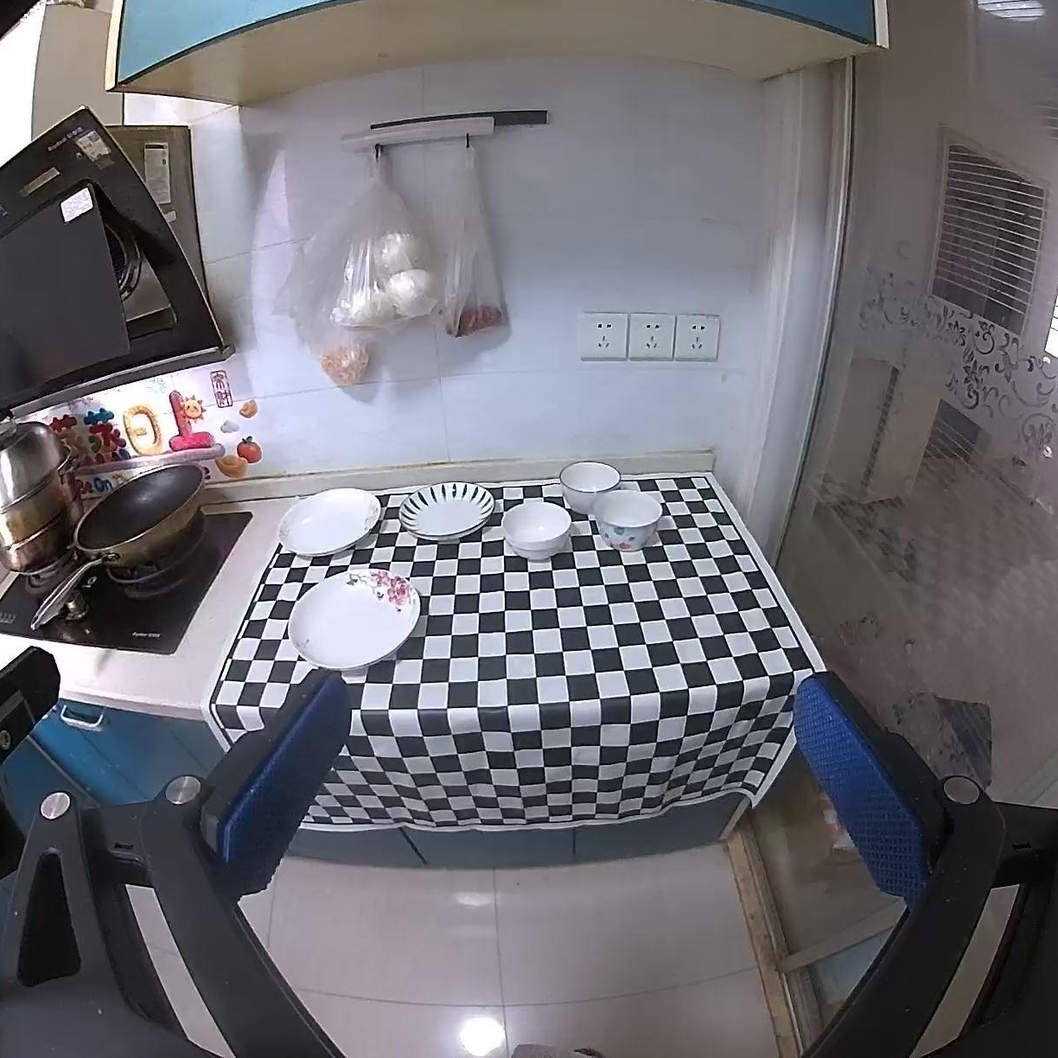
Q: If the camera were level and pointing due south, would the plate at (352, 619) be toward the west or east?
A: east
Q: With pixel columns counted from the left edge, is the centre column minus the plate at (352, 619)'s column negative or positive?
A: positive
